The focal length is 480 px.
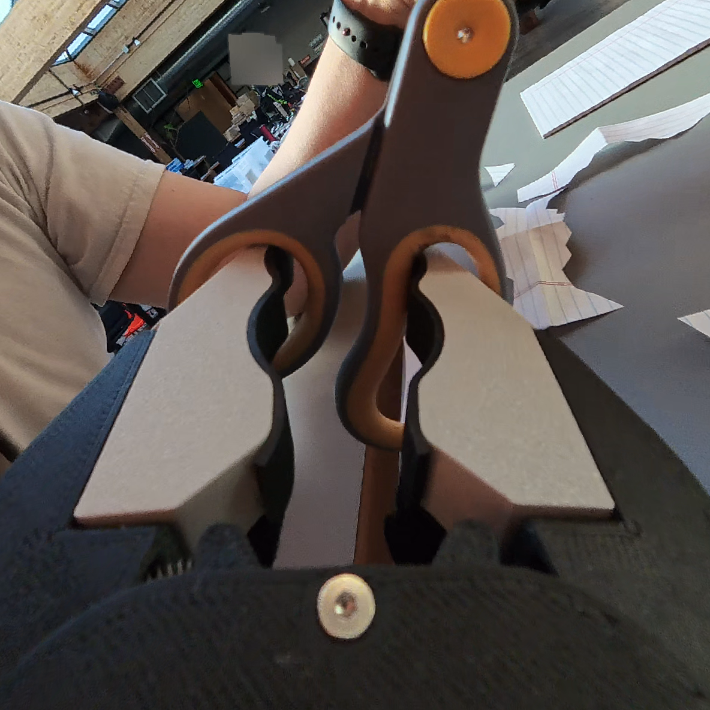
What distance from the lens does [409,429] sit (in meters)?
0.078

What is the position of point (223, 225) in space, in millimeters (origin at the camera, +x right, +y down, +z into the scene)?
(-32, -32, 113)

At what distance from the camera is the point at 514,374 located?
85 mm

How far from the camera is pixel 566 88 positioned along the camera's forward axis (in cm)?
37.7

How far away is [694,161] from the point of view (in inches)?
9.21

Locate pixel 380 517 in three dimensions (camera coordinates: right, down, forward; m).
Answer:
(0.011, 0.065, 0.218)

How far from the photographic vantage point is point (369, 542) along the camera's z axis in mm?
214

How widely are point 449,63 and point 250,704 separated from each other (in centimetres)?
10.1

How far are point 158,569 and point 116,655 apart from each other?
13mm

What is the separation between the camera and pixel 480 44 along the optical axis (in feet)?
0.282

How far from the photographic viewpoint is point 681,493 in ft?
0.227

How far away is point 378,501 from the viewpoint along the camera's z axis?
225 millimetres

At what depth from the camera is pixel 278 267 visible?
11.6 cm

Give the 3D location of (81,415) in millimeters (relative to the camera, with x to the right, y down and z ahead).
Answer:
(-43, 9, 79)

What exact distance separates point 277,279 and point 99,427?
48 millimetres

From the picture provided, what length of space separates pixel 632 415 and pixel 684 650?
32 millimetres

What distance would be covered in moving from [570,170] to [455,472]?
28.8cm
